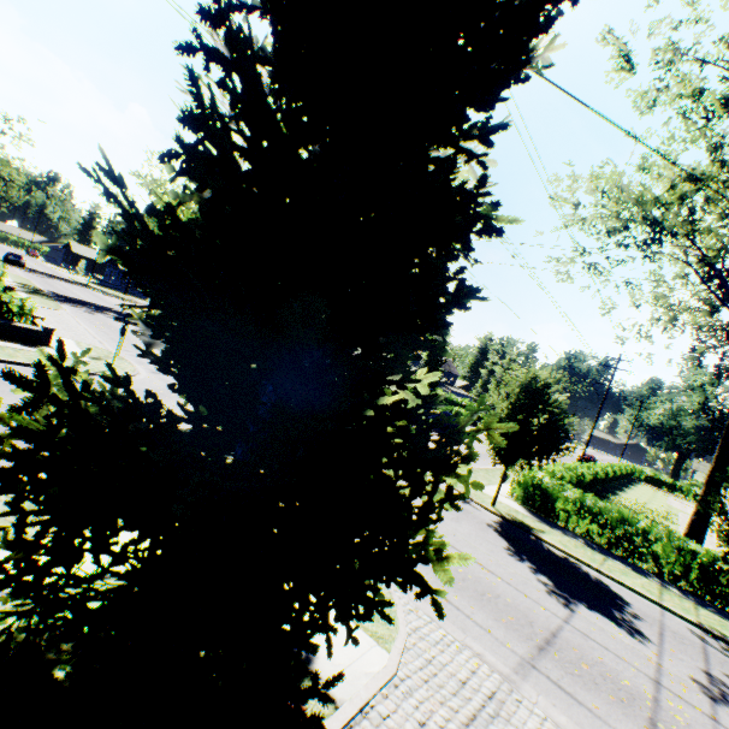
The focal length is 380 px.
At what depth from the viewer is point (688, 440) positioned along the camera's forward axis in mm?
67686

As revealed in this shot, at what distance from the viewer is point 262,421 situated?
163 inches

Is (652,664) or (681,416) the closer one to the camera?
(652,664)

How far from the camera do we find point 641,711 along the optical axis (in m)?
6.84

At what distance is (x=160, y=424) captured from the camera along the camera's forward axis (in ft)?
10.2

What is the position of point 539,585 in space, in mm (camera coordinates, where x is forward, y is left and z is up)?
(10521, -4788, -6050)

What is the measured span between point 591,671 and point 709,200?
19098 mm

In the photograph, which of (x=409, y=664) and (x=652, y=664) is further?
(x=652, y=664)

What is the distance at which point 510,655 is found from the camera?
7.11m

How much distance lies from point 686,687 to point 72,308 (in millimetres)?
40386

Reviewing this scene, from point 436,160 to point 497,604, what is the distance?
9239 millimetres

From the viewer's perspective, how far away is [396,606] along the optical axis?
7.22m

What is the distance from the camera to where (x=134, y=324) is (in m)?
16.9

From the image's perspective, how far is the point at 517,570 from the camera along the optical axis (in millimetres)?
10958

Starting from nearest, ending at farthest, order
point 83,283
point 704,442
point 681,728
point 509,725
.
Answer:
point 509,725 → point 681,728 → point 83,283 → point 704,442

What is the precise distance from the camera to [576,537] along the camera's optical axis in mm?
16170

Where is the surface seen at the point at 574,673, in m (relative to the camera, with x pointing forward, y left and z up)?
(7.24, -3.96, -5.82)

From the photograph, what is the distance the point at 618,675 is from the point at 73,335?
2636 centimetres

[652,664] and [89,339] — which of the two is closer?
[652,664]

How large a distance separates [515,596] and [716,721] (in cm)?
383

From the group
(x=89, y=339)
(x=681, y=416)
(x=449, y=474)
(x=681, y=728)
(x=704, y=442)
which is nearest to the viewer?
(x=449, y=474)

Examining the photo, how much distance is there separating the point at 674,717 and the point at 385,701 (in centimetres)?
594

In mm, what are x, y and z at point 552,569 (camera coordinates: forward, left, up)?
(11992, -5869, -6406)
